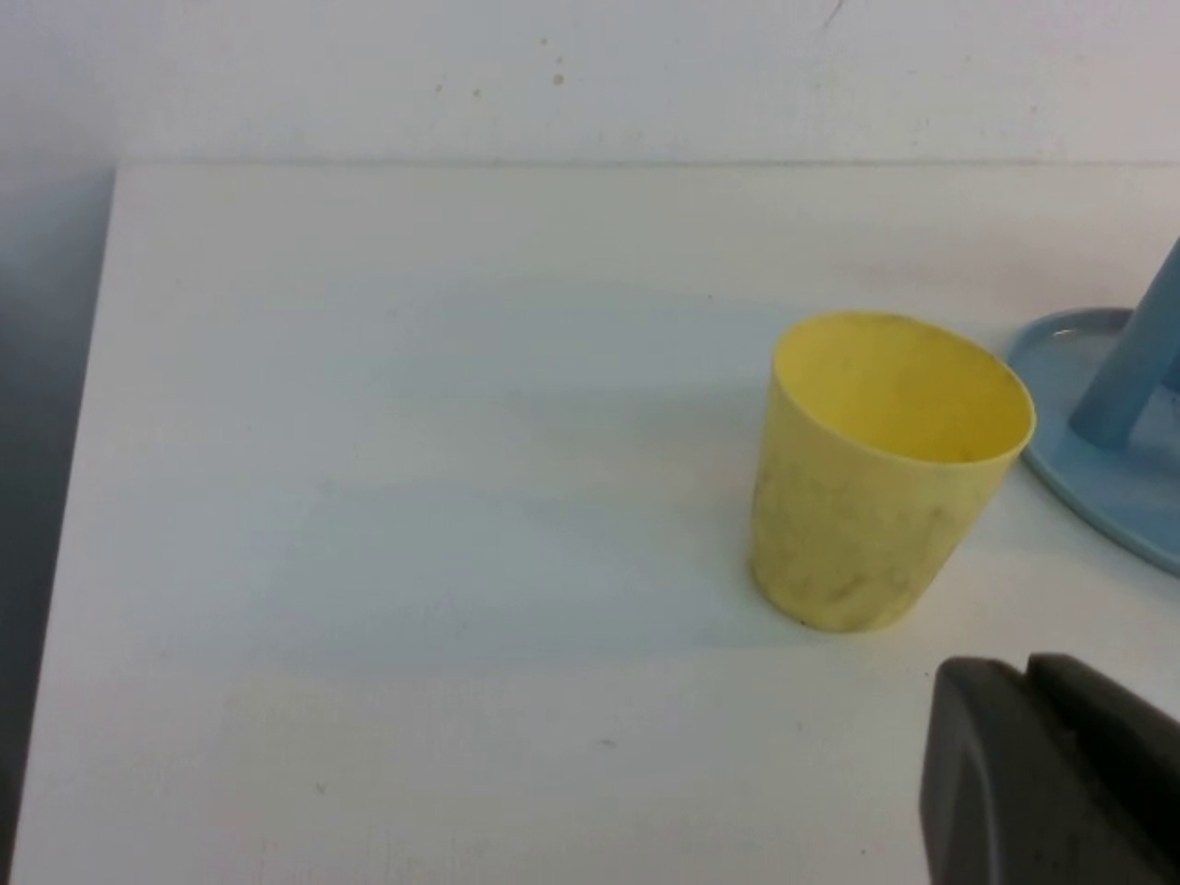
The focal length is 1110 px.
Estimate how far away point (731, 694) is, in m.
0.352
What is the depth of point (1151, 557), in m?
0.417
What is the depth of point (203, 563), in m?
0.372
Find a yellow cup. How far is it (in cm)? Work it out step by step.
Location: (898, 424)
Endpoints: (870, 627), (913, 320)
Size in the image = sqrt((913 - 870)^2 + (627 - 320)^2) = 310 px
Real size ≈ 10.2 cm
Depth = focal length * real size / size in the image = 1110 * 10.2 / 310 = 36.5 cm
